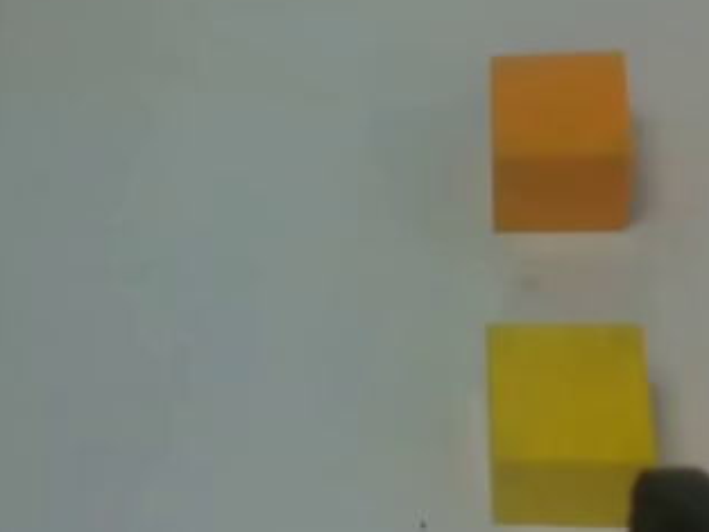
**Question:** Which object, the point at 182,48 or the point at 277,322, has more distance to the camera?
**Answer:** the point at 182,48

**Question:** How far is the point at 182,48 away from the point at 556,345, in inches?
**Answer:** approximately 8.0 in

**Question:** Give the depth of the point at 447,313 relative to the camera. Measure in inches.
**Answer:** approximately 16.9 in

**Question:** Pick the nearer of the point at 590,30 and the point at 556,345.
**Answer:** the point at 556,345

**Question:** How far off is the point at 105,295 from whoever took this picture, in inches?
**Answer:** approximately 17.4 in

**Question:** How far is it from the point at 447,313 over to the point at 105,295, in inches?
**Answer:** approximately 4.3 in

